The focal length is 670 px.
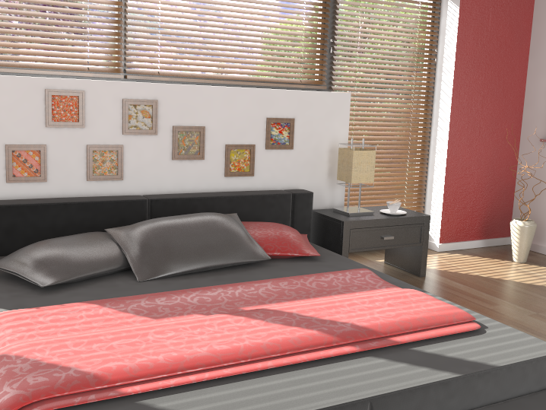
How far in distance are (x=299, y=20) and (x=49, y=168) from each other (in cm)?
198

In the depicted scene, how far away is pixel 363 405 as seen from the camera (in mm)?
1997

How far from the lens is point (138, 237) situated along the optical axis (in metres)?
3.26

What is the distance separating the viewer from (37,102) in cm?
361

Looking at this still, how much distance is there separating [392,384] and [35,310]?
4.46ft

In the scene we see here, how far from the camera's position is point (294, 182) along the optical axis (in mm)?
4433

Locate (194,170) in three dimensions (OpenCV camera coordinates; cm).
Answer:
(-47, -21, 408)

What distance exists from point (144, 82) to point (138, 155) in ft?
1.46

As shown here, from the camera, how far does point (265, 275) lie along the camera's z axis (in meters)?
3.28

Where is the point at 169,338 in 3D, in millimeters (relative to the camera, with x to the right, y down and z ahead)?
(-349, 449, 2298)

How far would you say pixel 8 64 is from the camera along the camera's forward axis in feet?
12.4

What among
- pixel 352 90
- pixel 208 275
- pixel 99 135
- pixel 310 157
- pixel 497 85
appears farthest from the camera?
pixel 497 85

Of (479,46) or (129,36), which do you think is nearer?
(129,36)

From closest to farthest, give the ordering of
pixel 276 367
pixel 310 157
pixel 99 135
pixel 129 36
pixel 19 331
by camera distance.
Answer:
pixel 276 367
pixel 19 331
pixel 99 135
pixel 129 36
pixel 310 157

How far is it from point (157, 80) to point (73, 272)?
1573 mm

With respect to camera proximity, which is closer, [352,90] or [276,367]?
[276,367]

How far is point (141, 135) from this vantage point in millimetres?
3896

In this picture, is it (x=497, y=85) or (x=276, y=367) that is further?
(x=497, y=85)

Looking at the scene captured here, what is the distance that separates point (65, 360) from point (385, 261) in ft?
10.2

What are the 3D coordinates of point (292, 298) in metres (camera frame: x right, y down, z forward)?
(0.08, 0.40, 2.85)

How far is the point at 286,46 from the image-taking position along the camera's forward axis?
4.61 m

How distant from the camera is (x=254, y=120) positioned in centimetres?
422

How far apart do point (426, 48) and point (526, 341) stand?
10.2 ft
